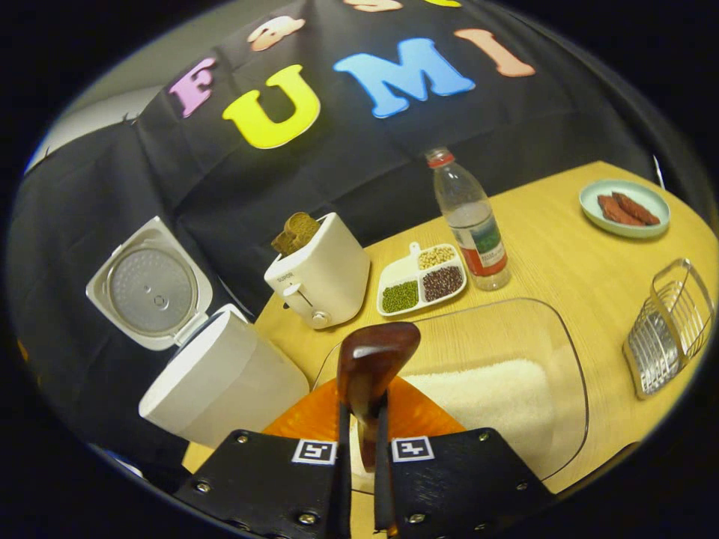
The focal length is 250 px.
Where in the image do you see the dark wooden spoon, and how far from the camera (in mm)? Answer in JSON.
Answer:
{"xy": [374, 358], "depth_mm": 80}

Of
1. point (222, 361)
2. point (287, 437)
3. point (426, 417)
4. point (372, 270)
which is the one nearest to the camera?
point (287, 437)

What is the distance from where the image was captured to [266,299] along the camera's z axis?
1.030m

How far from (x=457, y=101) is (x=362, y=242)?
61.3cm

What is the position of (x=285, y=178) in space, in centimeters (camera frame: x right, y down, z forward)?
(-24.4, -34.3, 72.2)

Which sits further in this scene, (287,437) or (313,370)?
(313,370)

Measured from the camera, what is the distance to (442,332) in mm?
304

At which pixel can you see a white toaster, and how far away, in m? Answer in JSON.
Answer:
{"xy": [322, 273], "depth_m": 0.401}

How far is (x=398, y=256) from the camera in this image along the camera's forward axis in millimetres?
576

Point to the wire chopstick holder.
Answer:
(670, 326)

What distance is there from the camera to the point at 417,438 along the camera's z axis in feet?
0.211

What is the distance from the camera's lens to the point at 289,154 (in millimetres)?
674

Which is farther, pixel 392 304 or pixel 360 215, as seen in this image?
pixel 360 215

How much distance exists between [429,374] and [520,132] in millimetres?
743

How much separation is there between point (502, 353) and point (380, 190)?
2.015 feet

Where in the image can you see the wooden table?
(577, 269)

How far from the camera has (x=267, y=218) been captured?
813 mm

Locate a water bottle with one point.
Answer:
(472,221)

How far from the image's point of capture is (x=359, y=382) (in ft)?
0.283

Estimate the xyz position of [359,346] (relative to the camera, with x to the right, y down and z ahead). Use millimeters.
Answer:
(0, 31, 81)

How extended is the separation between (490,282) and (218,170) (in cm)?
94.1

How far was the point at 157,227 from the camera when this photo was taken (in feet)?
1.094

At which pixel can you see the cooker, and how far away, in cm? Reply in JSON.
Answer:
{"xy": [221, 381], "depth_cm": 19.6}
